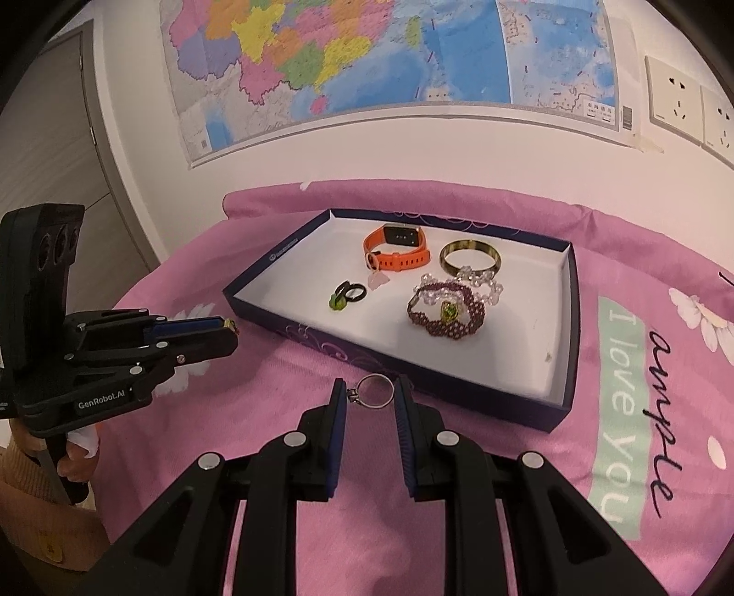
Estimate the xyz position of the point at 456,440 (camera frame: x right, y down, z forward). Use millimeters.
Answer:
(26, 37, 76)

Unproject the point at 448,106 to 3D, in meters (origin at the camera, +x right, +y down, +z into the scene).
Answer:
(0.097, -0.258, 0.262)

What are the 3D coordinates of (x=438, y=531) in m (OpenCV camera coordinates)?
(0.036, 0.110, 0.110)

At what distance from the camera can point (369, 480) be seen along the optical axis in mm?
139

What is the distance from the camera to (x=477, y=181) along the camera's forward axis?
313 millimetres

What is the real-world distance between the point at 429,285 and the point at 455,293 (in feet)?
0.074

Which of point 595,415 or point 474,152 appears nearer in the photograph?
point 595,415

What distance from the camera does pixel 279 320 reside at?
21.3 centimetres

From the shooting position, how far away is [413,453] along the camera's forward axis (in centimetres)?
7.6

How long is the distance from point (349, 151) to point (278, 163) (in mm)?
167

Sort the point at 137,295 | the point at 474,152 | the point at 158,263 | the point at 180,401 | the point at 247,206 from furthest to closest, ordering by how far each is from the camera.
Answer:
1. the point at 158,263
2. the point at 247,206
3. the point at 137,295
4. the point at 474,152
5. the point at 180,401

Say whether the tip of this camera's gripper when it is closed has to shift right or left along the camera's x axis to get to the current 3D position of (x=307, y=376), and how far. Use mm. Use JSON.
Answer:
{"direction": "left", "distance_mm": 47}

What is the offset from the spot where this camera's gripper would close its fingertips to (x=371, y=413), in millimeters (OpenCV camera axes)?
(1, 24, 42)

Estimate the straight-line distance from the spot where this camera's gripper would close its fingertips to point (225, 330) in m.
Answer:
0.095

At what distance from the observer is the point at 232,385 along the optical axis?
20.5 cm

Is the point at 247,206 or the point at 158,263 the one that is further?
the point at 158,263

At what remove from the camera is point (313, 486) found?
0.065 metres

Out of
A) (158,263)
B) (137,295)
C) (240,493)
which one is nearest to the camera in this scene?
(240,493)

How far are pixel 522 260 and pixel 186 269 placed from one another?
0.473m

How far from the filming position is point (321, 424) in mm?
88

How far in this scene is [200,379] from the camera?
0.702ft

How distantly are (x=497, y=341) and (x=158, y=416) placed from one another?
0.950 ft

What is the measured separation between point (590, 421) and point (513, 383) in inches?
2.48

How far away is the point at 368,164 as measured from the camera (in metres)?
0.378

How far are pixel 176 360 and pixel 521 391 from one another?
20.8cm

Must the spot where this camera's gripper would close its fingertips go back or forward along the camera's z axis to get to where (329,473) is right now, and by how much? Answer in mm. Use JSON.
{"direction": "back", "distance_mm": 59}
